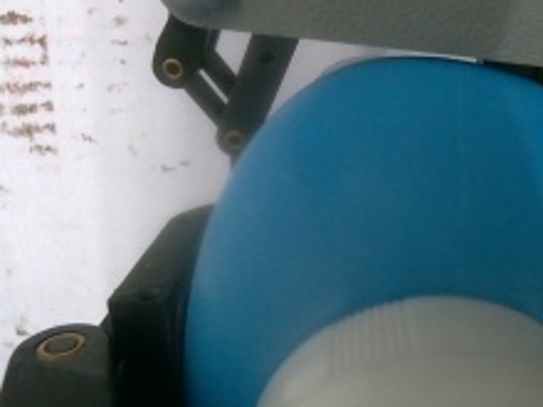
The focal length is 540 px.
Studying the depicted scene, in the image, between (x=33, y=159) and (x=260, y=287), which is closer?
(x=260, y=287)

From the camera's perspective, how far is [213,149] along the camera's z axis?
0.975 ft

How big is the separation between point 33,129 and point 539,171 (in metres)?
0.289

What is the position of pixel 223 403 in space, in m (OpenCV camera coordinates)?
(-0.006, 0.027, 0.074)

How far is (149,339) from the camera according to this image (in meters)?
0.079

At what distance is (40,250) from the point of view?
321 millimetres

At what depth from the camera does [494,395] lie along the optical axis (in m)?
0.046

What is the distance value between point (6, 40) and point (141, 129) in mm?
81

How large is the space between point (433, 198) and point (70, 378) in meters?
0.050

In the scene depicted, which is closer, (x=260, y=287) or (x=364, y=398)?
(x=364, y=398)

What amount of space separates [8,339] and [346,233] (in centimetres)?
32.6

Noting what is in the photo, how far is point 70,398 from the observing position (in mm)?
64

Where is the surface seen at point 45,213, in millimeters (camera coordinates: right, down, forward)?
(-127, 6, 314)

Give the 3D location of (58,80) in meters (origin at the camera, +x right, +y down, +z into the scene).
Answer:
(-0.112, -0.065, 0.294)

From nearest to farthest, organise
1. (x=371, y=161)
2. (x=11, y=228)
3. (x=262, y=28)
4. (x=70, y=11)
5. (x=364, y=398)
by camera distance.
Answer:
(x=364, y=398) → (x=371, y=161) → (x=262, y=28) → (x=70, y=11) → (x=11, y=228)

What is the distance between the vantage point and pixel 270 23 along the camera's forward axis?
9.7 centimetres

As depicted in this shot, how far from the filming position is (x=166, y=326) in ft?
0.256

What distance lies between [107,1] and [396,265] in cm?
26.2

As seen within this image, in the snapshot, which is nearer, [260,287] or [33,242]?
[260,287]

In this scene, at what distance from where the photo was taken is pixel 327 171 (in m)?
0.071

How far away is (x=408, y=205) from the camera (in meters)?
0.068

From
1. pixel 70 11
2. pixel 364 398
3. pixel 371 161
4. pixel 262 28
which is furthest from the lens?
pixel 70 11

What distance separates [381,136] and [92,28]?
9.97 inches
